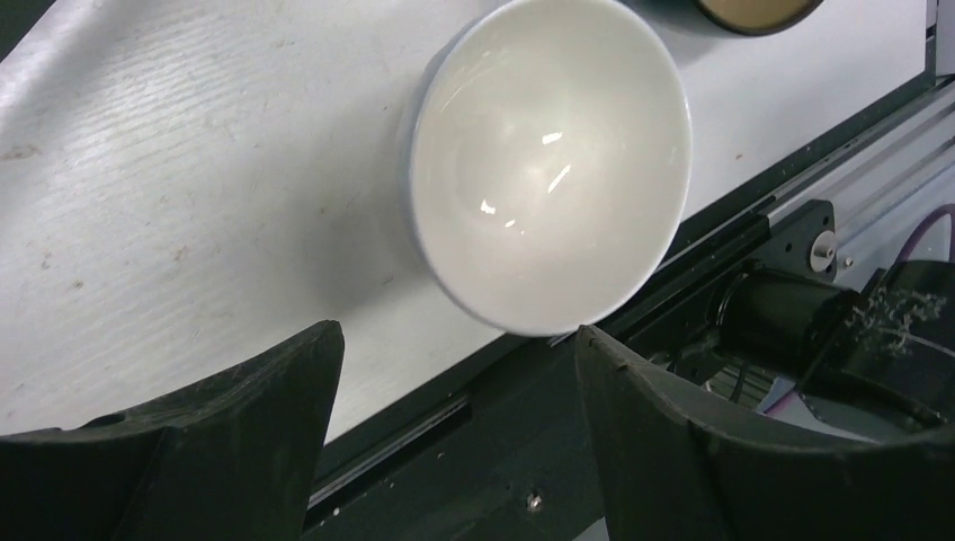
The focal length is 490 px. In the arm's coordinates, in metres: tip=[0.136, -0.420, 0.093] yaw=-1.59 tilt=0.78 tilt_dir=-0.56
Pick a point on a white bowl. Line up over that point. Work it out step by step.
White bowl: at (552, 169)
Going straight down, the gripper lands at: (383, 276)
Error right in the picture ~ 0.083 m
Error up in the picture ~ 0.047 m
Picture right, in the arm's axes = (cos(yaw), sin(yaw)) = (cos(-1.59), sin(-1.59)) = (-0.019, -1.000)
Picture up, in the arm's axes = (-sin(yaw), cos(yaw)) = (1.000, -0.019)
Move = error right * picture right + error up * picture up = 0.083 * (-0.019, -1.000) + 0.047 * (1.000, -0.019) = (0.045, -0.084) m
Target = tip + move = (0.136, -0.420) + (0.045, -0.084) = (0.181, -0.504) m
Length of the move = sqrt(0.045**2 + (-0.084)**2) = 0.095 m
Lined up before the move (within 0.02 m)? 0.095 >= 0.02, so no
